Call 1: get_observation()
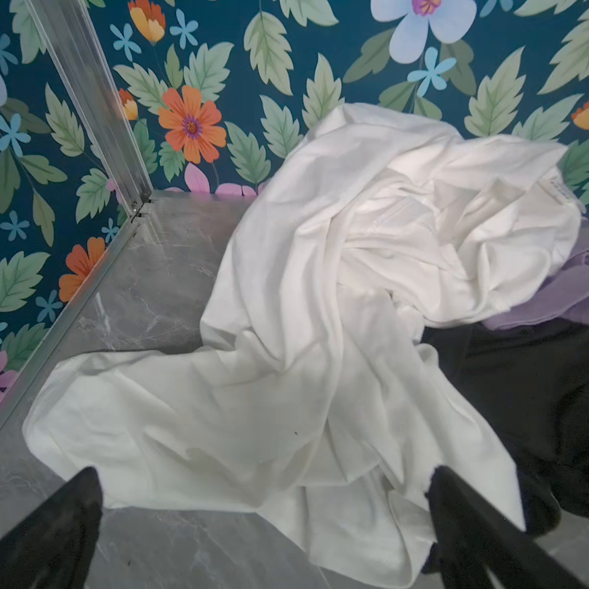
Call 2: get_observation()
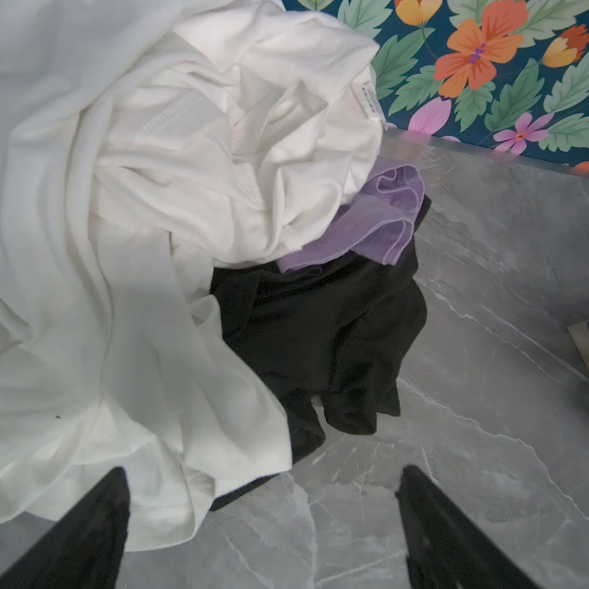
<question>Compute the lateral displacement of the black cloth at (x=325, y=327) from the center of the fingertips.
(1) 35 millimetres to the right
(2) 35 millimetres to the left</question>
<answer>(1) 35 millimetres to the right</answer>
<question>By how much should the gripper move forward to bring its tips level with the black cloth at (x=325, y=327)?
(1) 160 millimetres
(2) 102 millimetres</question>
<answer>(2) 102 millimetres</answer>
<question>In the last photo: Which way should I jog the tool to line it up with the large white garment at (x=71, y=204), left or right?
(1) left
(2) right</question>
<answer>(1) left</answer>
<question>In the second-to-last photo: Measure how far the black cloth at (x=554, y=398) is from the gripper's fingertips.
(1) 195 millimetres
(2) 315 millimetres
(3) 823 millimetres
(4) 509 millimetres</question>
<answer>(1) 195 millimetres</answer>
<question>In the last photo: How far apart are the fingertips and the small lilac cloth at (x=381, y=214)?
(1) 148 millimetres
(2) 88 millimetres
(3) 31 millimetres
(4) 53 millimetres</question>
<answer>(1) 148 millimetres</answer>
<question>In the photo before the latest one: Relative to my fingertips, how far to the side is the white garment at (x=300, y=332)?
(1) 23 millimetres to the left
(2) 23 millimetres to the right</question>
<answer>(2) 23 millimetres to the right</answer>
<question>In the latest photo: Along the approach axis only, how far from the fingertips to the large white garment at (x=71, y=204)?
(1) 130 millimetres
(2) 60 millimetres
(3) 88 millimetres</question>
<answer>(3) 88 millimetres</answer>
